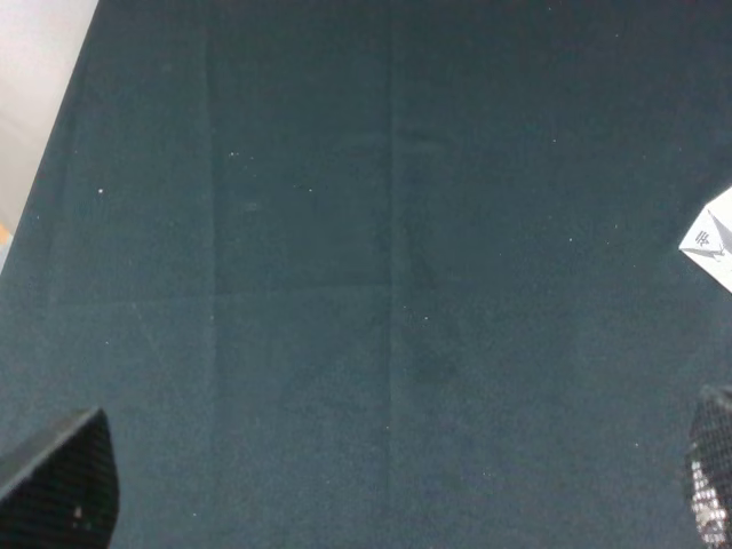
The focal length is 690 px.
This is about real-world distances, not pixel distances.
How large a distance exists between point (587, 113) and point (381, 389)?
0.732ft

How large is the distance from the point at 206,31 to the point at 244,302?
21.9 centimetres

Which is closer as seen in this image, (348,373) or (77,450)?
(77,450)

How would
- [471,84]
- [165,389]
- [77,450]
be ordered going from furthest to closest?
1. [471,84]
2. [165,389]
3. [77,450]

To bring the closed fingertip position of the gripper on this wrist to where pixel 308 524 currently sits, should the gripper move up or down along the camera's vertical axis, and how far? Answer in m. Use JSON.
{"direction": "down", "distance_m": 0.082}

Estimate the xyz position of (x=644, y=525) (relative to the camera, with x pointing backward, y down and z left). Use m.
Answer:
(-0.111, 0.039, -0.043)

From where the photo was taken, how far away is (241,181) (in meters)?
0.417

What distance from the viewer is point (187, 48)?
1.562ft

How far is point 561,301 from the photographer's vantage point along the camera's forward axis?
371 mm

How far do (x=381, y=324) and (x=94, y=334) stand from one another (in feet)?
0.497

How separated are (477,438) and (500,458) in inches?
0.54

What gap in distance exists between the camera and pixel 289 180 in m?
0.417

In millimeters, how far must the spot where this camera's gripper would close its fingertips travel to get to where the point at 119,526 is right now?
49

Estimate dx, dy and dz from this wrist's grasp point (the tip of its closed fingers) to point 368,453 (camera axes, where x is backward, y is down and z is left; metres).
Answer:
(-0.209, 0.054, 0.005)

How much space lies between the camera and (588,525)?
0.314 metres

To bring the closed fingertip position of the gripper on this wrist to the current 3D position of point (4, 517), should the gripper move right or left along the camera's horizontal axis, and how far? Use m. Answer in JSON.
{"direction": "left", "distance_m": 0.045}

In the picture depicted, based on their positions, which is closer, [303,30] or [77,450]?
[77,450]

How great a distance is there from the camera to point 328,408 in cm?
34.4

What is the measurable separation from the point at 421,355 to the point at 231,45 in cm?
26.2

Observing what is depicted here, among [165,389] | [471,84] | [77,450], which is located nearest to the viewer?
[77,450]

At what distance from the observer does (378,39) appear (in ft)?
1.561

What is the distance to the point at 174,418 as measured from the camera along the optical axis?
0.345 m

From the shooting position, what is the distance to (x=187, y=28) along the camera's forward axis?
486 millimetres

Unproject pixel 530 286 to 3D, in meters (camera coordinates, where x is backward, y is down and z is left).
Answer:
(-0.376, 0.004, -0.085)

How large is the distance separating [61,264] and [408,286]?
0.639 feet

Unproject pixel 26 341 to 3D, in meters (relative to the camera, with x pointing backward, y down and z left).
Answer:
(-0.368, 0.033, 0.182)
